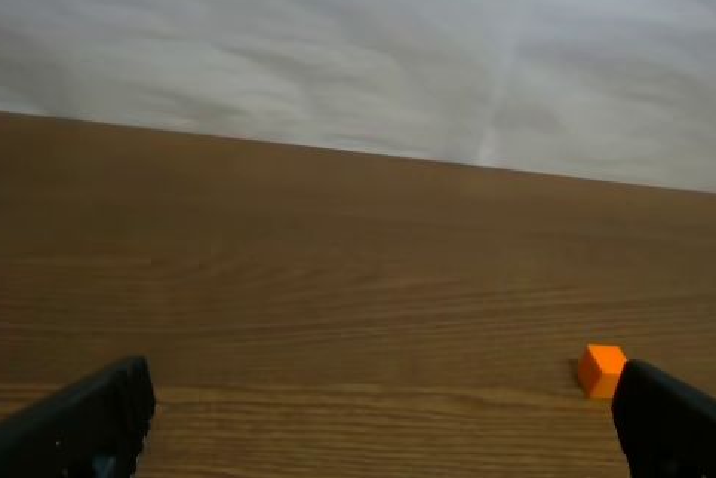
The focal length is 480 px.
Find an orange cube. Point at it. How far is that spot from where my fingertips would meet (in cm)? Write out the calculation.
Where the fingertips would meet: pixel (379, 389), depth ≈ 9.7 cm
Orange cube: pixel (604, 358), depth ≈ 34.0 cm
Forward = object depth - fingertip depth = 34.0 - 9.7 = 24.3 cm
Right of the fingertips ≈ 16.0 cm
Down from the fingertips ≈ 6.8 cm
Straight-line distance = √(forward² + right² + down²) = √(24.3² + 16.0² + 6.8²) = 29.9 cm
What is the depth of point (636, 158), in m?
0.697
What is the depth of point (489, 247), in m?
0.492
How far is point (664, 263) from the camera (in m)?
0.528
